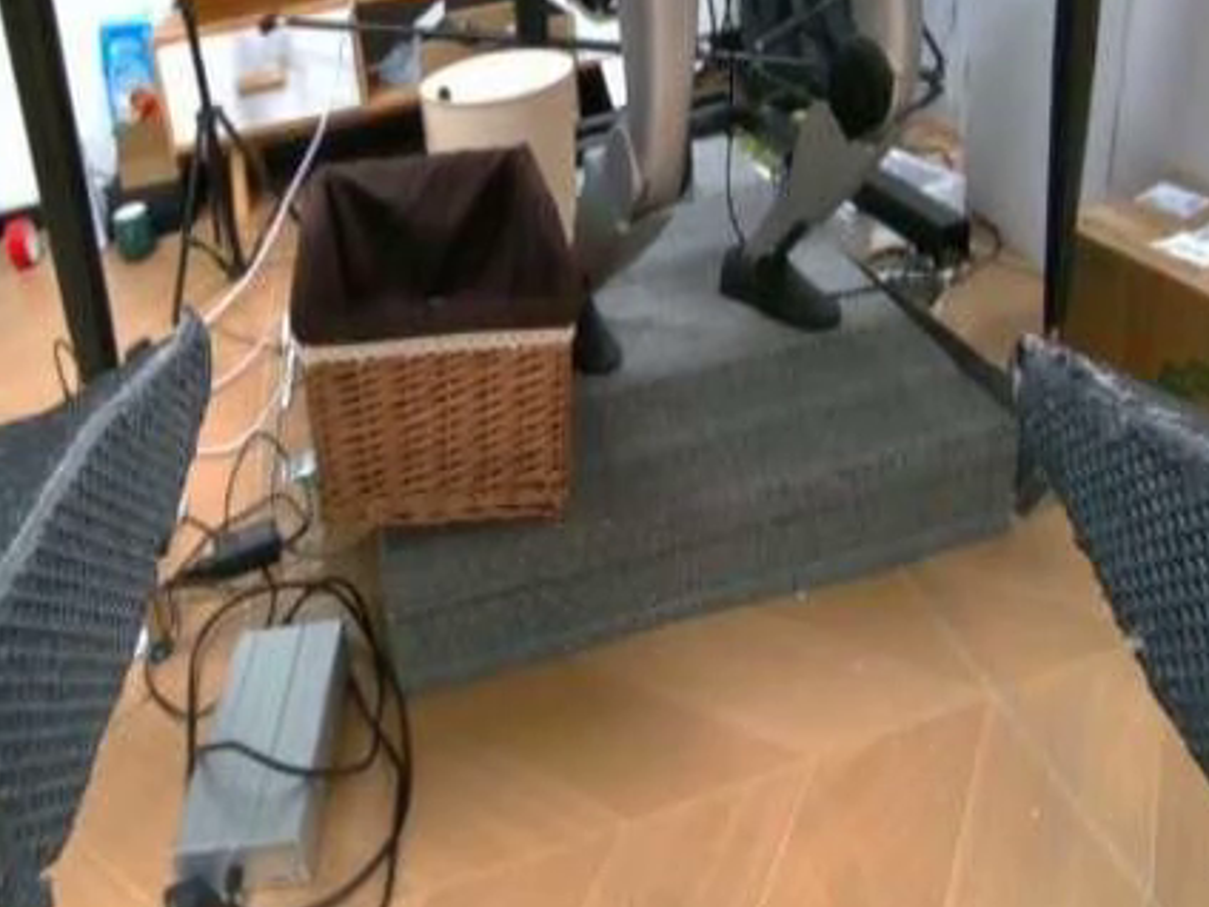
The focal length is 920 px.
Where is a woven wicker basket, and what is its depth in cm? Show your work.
Position in the image: (440, 432)
Edge pixels: (313, 436), (570, 422)
Apparent size = √((570 − 313)² + (436 − 422)²) = 257 px
True size ≈ 29.1 cm
Distance from the camera = focal length × true size / apparent size = 920 × 29.1 / 257 = 104.2 cm
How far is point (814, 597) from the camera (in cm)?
110.4
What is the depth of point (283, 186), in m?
2.475
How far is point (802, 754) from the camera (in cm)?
93.8
